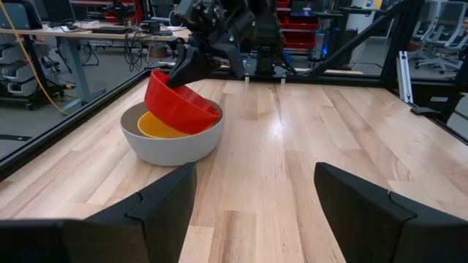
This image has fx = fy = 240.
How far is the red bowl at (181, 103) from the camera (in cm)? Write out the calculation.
Real size: about 10.7 cm
Opposite edges: (147, 87), (211, 127)
Size in the image = sqrt((211 - 147)^2 + (127 - 87)^2) = 75 px
Depth = focal length * real size / size in the image = 240 * 10.7 / 75 = 34.2 cm
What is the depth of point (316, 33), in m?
3.493
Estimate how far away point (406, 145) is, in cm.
42.5
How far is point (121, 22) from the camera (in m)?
2.460
